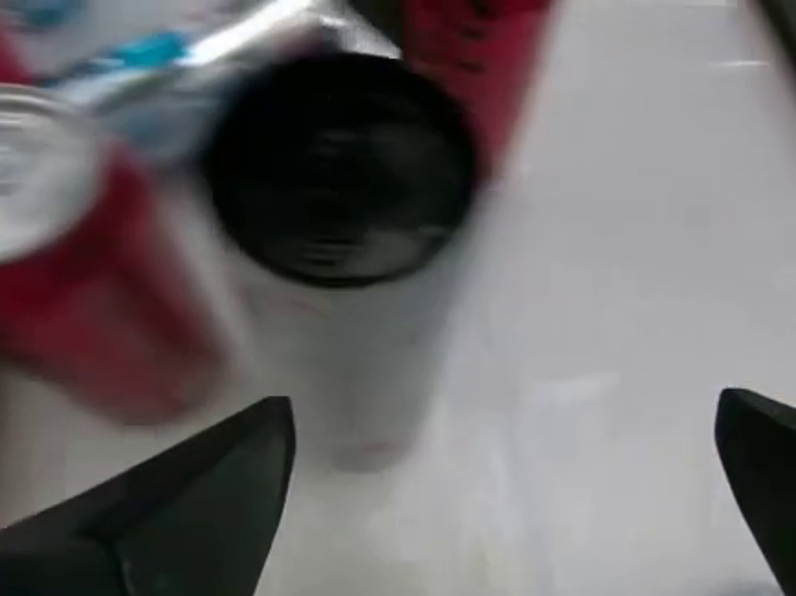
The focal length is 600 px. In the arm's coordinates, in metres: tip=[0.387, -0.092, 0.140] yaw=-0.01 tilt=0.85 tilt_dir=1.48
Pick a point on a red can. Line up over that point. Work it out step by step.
Red can: pixel (470, 37)
Spot straight below the gripper: (437, 545)
Offset right in the image ≈ 0.001 m
Offset up in the image ≈ 0.157 m
Image right, in the arm's axes = (cos(yaw), sin(yaw)) = (cos(-0.01), sin(-0.01)) = (1.000, -0.010)
Image up, in the arm's axes = (-sin(yaw), cos(yaw)) = (0.010, 1.000)
Move = offset right × image right + offset up × image up = 0.001 × (1.000, -0.010) + 0.157 × (0.010, 1.000) = (0.003, 0.157) m
Goal = tip + move = (0.387, -0.092) + (0.003, 0.157) = (0.390, 0.065) m
Length of the move = √(0.003² + 0.157²) = 0.157 m
Lined up already (within 0.02 m)? 0.157 ≥ 0.02, so no
